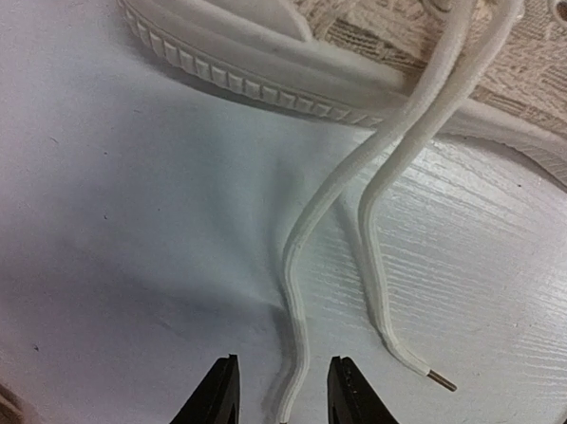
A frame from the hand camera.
Is the tool tip left of the shoe at pixel (493, 62)?
yes
In its own camera frame, must the tool tip rise or drop to point straight at the shoe at pixel (493, 62)?
up
